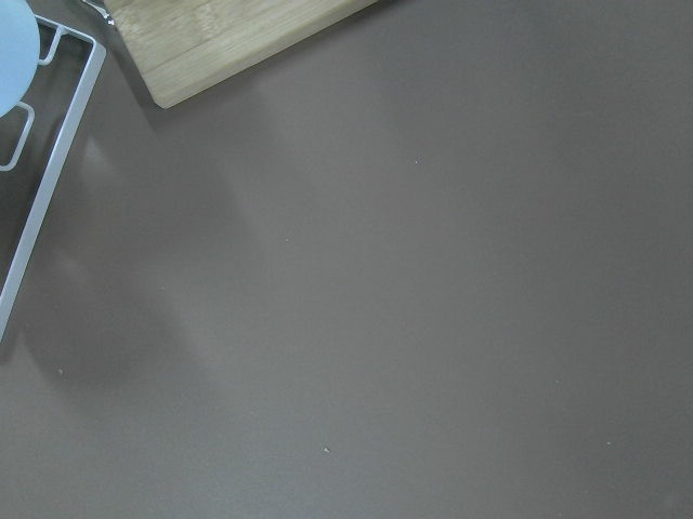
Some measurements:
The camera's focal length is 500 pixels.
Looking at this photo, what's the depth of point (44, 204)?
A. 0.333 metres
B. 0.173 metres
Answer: A.
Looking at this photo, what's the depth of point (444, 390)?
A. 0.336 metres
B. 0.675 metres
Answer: A.
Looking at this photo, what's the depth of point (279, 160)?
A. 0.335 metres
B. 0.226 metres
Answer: A.
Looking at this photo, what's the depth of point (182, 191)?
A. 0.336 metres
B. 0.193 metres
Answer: A.
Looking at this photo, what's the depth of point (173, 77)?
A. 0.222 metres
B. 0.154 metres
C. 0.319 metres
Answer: C.
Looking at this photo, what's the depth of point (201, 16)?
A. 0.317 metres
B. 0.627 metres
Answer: A.
